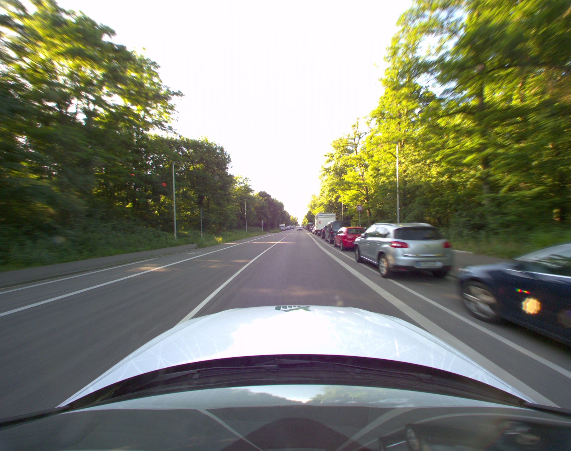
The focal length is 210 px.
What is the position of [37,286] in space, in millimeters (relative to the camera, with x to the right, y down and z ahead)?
(-8025, 1958, 6792)

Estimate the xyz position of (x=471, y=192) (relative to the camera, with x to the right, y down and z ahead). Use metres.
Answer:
(11.85, -2.03, 13.88)

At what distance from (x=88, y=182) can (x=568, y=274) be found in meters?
19.0

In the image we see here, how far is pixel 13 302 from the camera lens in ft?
16.7

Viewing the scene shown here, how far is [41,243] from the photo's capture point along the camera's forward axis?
12.1 m

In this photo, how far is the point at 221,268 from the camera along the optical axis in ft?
26.3

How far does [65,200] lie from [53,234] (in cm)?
360

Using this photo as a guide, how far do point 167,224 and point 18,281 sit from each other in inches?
947

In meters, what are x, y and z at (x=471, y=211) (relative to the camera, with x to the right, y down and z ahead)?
(10.15, -0.67, 11.90)

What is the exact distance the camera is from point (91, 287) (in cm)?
609

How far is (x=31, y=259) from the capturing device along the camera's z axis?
397 inches

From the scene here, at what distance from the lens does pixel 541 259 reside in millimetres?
2729

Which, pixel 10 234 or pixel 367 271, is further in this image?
pixel 10 234

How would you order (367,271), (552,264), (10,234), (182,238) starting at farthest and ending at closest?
1. (182,238)
2. (10,234)
3. (367,271)
4. (552,264)

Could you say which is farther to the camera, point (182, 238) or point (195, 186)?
point (195, 186)

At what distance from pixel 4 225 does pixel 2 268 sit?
393 cm

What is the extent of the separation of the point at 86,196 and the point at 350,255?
64.8ft

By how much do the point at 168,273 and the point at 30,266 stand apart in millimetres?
8022

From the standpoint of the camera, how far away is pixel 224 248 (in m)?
16.8

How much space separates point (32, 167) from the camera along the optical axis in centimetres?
1174

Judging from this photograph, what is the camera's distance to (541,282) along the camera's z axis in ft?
8.54

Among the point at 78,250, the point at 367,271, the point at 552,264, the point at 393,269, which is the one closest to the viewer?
the point at 552,264

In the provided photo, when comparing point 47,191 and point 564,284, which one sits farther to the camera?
point 47,191
